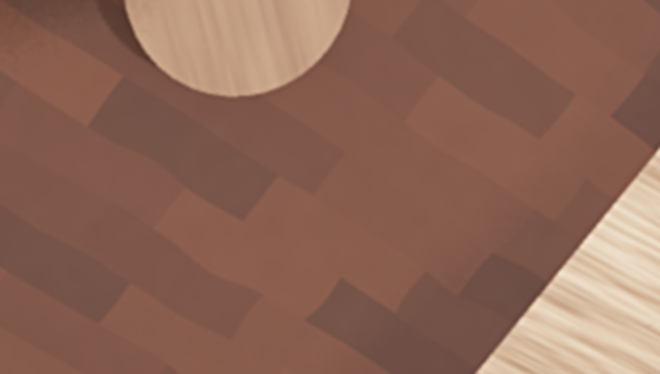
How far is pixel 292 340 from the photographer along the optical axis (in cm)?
36.7

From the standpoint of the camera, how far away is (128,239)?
13.60 inches

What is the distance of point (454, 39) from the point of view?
34.7 centimetres

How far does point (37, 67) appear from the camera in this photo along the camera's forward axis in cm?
32.4
